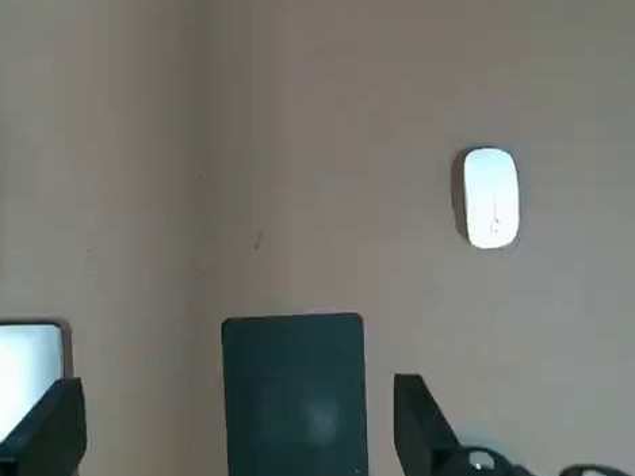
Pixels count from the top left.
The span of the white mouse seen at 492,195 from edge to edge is 6.1 centimeters.
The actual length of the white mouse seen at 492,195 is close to 11.3 centimeters.
